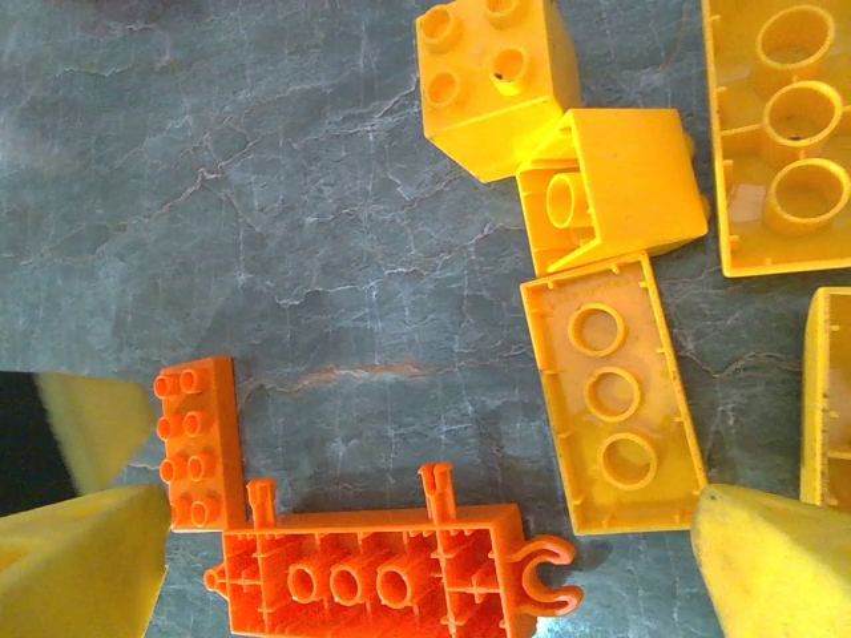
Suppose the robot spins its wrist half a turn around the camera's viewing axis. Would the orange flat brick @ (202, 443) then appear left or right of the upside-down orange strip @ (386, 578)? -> right
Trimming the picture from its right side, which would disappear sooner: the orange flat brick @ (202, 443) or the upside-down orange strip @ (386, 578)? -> the upside-down orange strip
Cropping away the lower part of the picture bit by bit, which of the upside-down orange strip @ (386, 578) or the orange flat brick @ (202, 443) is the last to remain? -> the orange flat brick
